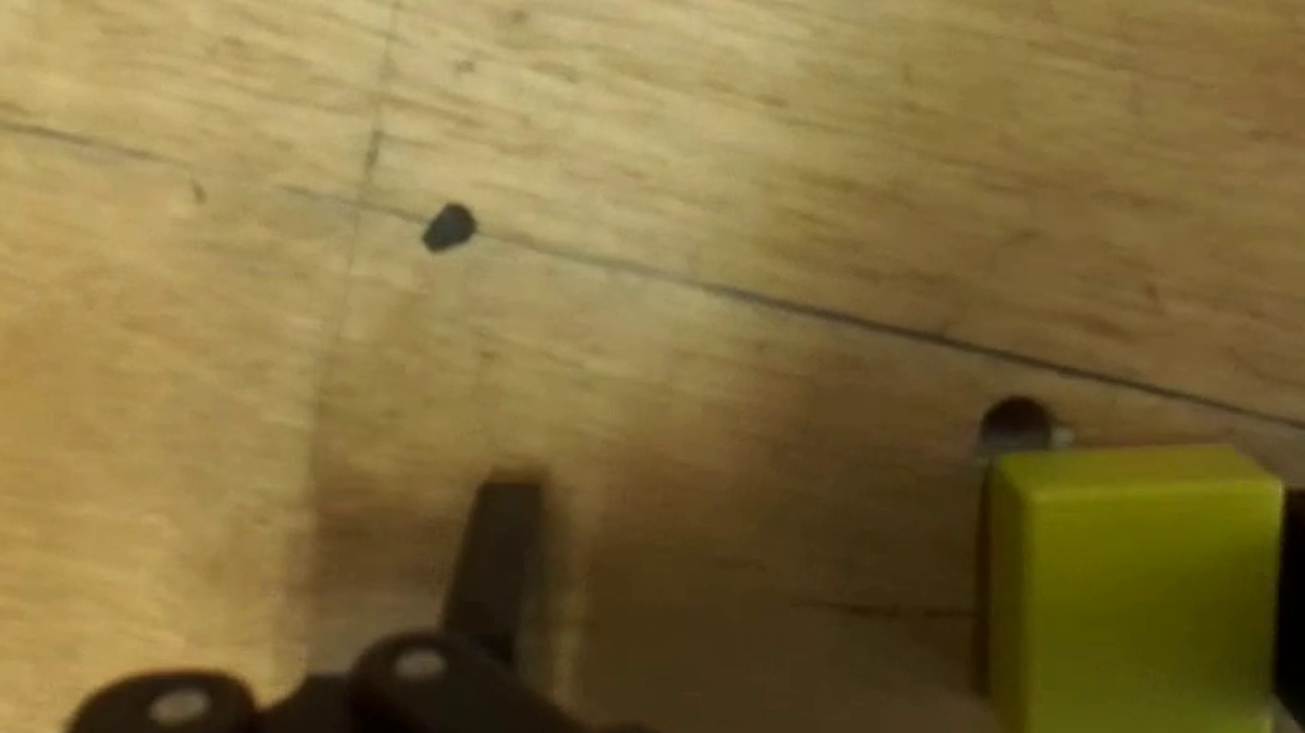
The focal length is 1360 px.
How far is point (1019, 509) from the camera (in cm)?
14.6
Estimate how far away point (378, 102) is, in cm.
15.0
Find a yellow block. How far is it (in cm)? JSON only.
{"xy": [1143, 608], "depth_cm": 14.5}
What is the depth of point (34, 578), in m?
0.16
